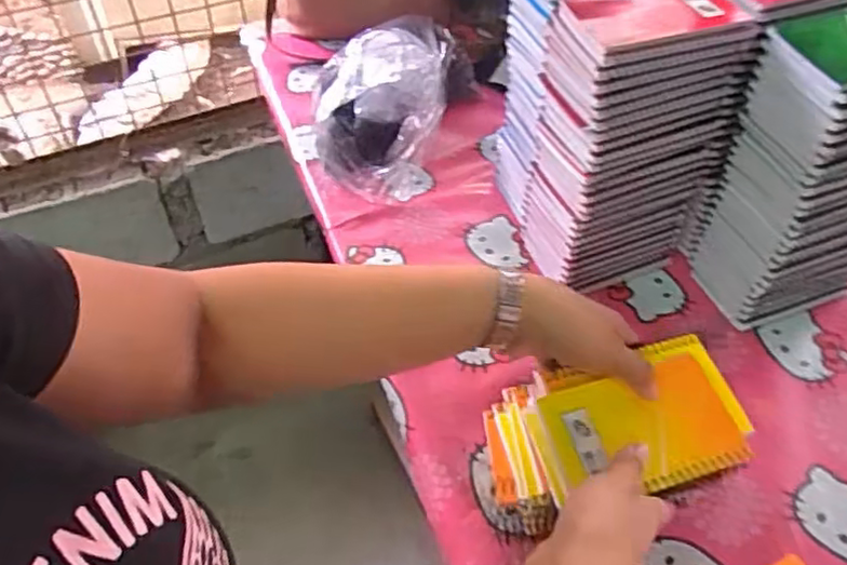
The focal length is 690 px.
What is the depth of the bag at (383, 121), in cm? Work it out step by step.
Edge pixels: (389, 21), (389, 202)
Physical size ≈ 21.5 cm
Size in pixels = 202 - 21 = 181 px
Depth = focal length * physical size / size in pixels = 690 * 21.5 / 181 = 82.0 cm
